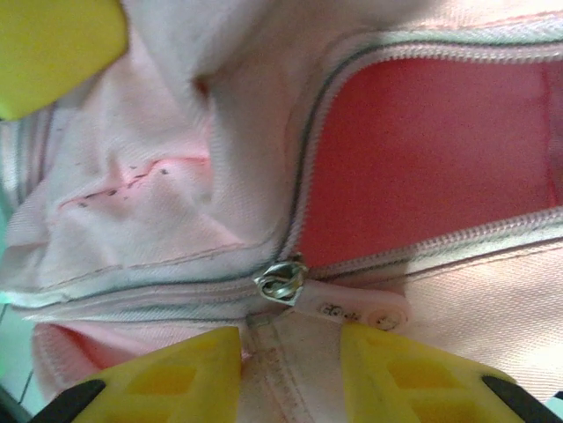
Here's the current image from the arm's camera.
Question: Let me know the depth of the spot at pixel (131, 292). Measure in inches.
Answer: 4.0

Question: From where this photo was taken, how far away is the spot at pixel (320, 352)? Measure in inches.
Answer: 3.8

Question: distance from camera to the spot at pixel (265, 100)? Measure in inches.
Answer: 2.9

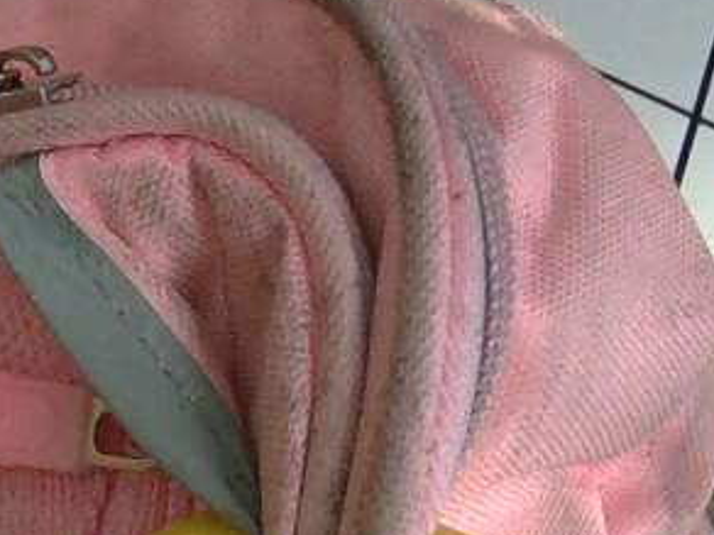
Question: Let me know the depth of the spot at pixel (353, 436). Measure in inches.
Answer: 3.2

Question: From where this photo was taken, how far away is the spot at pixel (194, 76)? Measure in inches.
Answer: 4.4

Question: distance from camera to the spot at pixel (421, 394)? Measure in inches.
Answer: 3.1

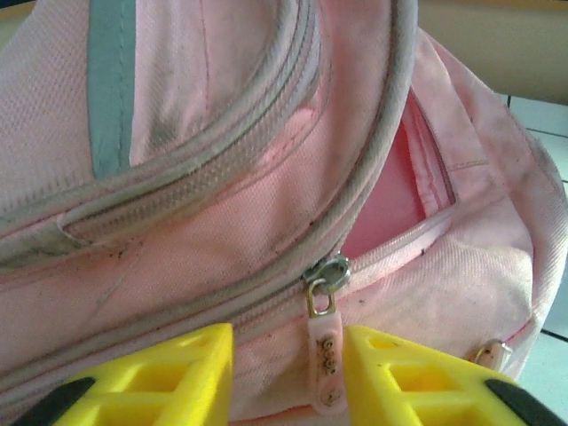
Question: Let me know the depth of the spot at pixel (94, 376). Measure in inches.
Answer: 2.5

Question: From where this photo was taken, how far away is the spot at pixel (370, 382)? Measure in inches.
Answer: 2.7

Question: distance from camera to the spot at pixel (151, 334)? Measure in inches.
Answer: 3.7

